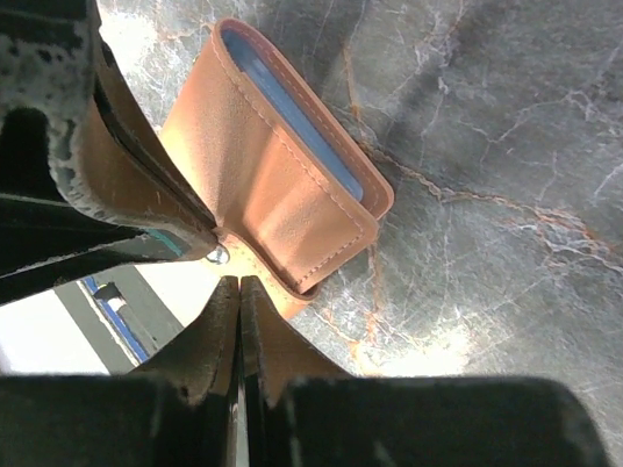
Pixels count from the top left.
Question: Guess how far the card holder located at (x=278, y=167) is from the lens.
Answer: It's 14.1 cm away.

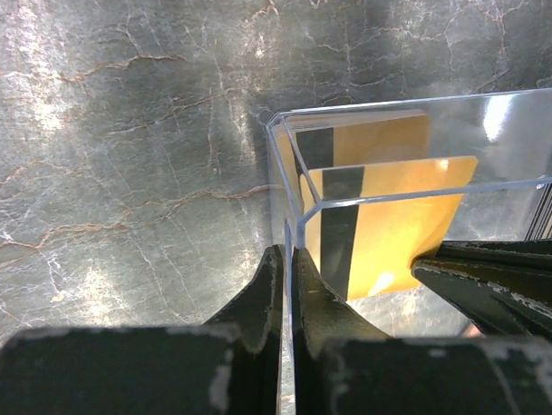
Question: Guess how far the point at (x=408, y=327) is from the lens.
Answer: It's 24.8 cm away.

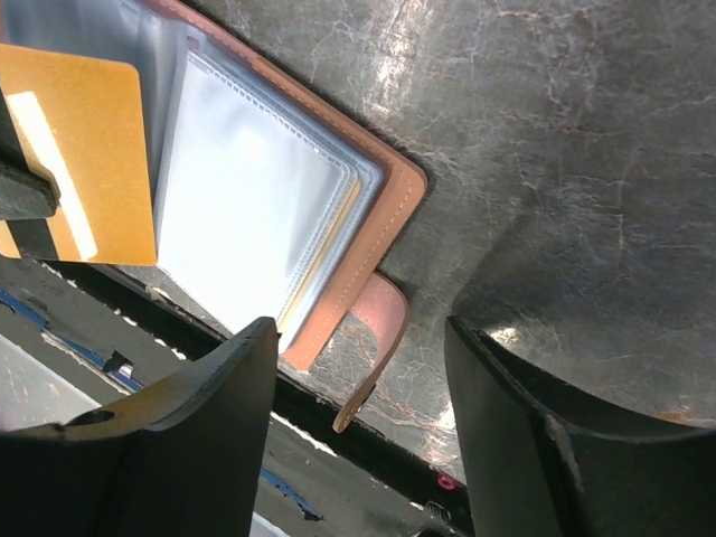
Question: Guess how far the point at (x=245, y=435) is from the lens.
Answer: It's 10.7 cm away.

